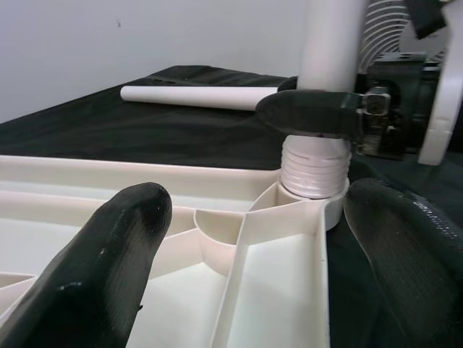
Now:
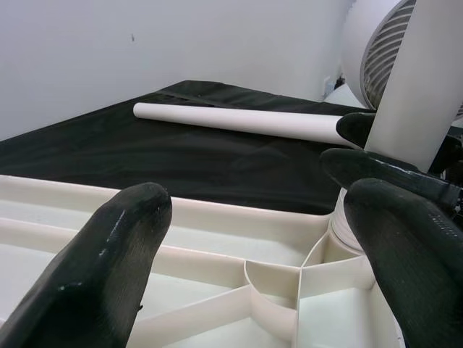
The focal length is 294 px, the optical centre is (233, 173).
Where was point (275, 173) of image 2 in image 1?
[252, 144]
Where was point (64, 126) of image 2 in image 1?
[54, 111]
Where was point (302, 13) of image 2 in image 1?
out of view
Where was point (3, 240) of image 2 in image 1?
out of view
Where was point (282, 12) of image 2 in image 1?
out of view
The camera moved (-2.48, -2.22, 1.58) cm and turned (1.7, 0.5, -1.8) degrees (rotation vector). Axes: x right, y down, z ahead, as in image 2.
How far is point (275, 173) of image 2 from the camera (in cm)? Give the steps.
Match in image 1: (252, 144)
Lens distortion: small
With the camera's turn undone = (252, 144) rotated by (-1.7, -0.5, 1.8) degrees = (250, 153)
Shift in x = 250 - 275 = -25 px
Pixels from centre = 250 - 233 = 17 px
Depth = (focal length * move right - pixels from centre * move ahead) / shift = (294 * (-2.48) - 17 * 1.58) / (-25) = (-729.12 - 26.86) / (-25) = -755.98 / (-25) = 30.2 cm
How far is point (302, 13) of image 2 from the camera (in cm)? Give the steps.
Match in image 1: out of view, so can't triangulate
Depth by eye ≈ 81.5 cm
